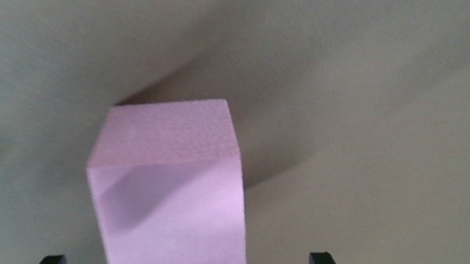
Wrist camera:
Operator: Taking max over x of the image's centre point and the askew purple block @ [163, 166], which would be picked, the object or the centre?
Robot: The centre
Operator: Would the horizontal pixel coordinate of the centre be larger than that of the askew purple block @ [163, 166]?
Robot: Yes
